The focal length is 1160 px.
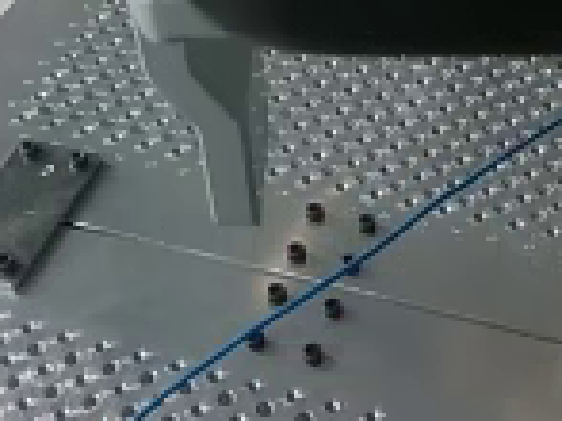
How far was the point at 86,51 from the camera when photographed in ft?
2.446

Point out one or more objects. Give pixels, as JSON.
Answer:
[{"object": "thin blue cable", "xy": [410, 220]}]

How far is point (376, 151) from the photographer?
0.668m

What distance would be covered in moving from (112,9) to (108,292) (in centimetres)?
24.2

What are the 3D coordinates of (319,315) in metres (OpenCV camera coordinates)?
(0.019, 0.053, 0.589)

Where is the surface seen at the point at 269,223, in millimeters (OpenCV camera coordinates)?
(-6, 7, 633)

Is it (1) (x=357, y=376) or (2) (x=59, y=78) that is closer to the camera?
(1) (x=357, y=376)

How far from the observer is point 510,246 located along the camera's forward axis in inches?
24.07

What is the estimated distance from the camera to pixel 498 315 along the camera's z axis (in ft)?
1.908

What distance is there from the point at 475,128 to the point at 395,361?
6.88 inches

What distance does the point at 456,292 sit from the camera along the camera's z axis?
594 millimetres

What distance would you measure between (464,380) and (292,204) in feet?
0.479

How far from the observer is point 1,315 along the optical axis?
1.976 ft

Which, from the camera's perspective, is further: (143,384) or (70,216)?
(70,216)

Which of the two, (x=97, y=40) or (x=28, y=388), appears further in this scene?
(x=97, y=40)

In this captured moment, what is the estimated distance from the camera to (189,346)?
0.581 m

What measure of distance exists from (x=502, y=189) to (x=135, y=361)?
0.221m

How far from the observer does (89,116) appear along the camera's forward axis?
703 millimetres
